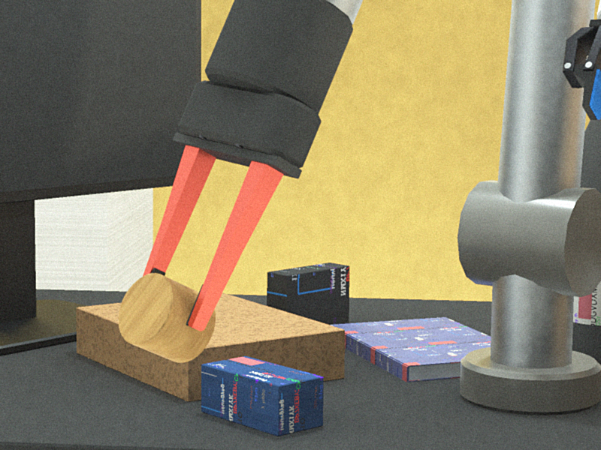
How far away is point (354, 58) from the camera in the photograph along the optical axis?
193.53 inches

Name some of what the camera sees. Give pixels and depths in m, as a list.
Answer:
- book [415, 346]: 1.435 m
- box [312, 292]: 1.546 m

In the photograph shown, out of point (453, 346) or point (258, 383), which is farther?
point (453, 346)

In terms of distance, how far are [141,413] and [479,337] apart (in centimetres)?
39.7

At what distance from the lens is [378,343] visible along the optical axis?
144.6cm

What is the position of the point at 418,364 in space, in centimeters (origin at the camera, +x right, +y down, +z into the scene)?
(10.7, 12.8, 135.9)

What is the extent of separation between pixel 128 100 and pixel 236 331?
396 millimetres

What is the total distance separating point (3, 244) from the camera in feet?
5.067

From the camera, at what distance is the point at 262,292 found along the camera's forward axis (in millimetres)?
4865

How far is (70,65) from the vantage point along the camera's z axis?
157.5 cm

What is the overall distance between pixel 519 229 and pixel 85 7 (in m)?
0.583

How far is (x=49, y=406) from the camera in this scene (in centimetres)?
125.8

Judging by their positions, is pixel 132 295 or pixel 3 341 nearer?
pixel 132 295

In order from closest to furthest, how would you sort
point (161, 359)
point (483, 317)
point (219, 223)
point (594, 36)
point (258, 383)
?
point (594, 36), point (258, 383), point (161, 359), point (483, 317), point (219, 223)

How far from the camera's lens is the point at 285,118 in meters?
0.868

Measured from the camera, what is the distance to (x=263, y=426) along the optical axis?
1186mm

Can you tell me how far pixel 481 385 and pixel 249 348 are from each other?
205mm

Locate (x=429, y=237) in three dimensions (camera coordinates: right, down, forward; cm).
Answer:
(44.5, 4.3, 514.2)
